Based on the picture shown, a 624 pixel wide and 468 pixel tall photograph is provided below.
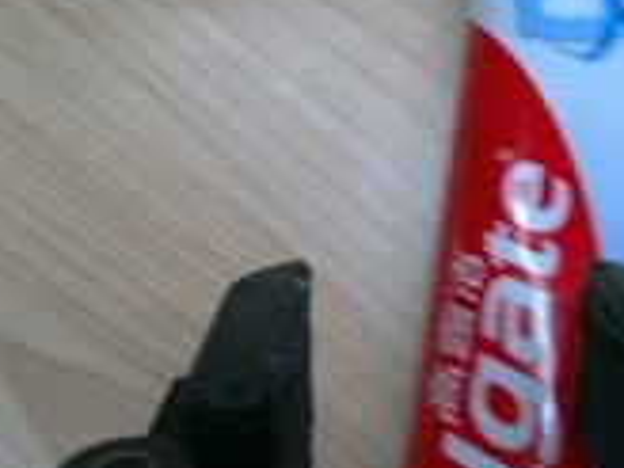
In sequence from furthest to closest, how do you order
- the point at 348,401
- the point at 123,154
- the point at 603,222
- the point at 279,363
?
the point at 123,154 → the point at 348,401 → the point at 603,222 → the point at 279,363

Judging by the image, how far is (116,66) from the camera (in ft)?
0.575

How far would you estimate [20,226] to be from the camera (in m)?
0.168

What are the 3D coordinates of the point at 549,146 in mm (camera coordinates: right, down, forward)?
(36, -13, 123)

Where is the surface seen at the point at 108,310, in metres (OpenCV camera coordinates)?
(-0.038, 0.015, 0.161)

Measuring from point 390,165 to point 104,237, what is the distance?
0.188 feet

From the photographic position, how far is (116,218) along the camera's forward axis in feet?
0.543

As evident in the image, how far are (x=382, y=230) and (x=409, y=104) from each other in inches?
1.01

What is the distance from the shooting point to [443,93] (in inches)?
6.35

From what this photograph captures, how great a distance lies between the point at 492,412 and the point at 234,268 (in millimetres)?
72

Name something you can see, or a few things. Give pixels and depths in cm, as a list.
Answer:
- toothpaste tube (542, 283): 10.9 cm

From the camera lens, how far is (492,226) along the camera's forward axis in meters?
0.122

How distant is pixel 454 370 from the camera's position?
0.117 meters

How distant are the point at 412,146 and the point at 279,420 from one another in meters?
0.092

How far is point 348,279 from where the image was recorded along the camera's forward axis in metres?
0.154

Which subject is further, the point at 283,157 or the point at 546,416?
the point at 283,157

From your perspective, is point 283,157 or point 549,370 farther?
point 283,157

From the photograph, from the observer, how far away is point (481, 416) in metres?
0.102
